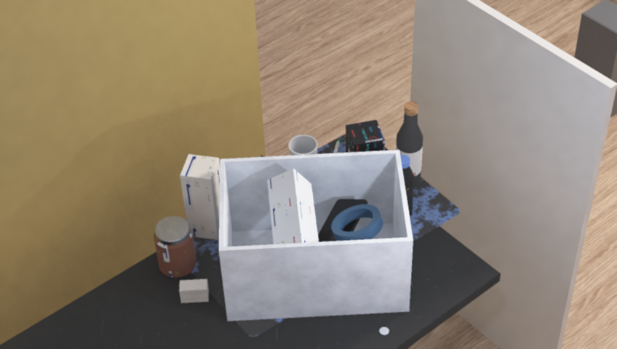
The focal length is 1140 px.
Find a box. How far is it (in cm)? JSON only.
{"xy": [201, 195], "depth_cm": 244.7}
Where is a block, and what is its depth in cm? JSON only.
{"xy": [193, 291], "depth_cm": 238.8}
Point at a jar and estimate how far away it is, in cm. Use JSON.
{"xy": [174, 246], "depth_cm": 239.4}
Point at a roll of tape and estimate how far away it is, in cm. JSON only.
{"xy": [354, 215], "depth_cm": 238.2}
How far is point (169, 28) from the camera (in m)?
2.617
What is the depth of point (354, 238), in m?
2.304
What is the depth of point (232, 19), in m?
2.740
